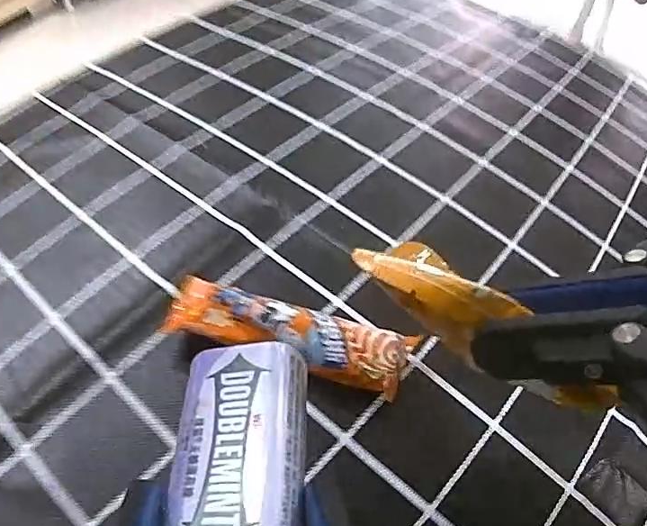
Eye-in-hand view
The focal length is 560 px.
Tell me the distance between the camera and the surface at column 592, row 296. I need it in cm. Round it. 15
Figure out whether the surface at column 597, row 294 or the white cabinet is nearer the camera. Not visible
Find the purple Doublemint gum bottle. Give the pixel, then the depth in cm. column 234, row 511, 11 centimeters
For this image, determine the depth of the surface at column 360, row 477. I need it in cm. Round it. 22
